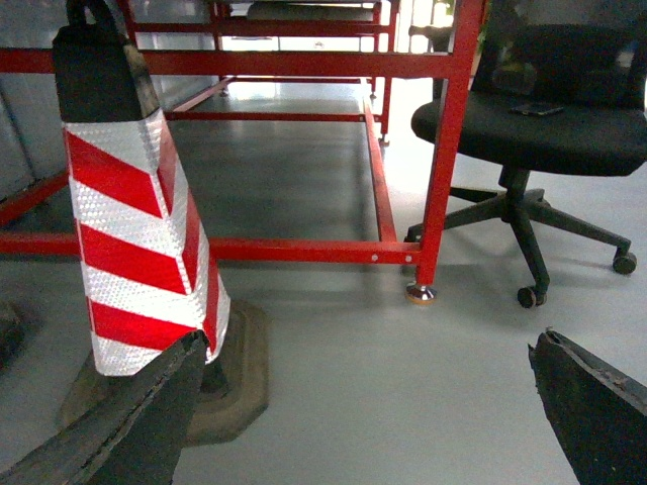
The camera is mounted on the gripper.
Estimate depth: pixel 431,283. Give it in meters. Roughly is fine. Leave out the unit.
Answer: 1.02
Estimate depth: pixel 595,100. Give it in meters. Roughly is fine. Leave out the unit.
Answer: 1.10
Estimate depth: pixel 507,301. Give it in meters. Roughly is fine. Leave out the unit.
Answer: 1.04
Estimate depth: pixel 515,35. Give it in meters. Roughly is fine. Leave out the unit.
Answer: 1.17
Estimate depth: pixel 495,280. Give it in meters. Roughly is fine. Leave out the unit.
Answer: 1.12
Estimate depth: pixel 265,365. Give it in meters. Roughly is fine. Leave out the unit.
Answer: 0.82
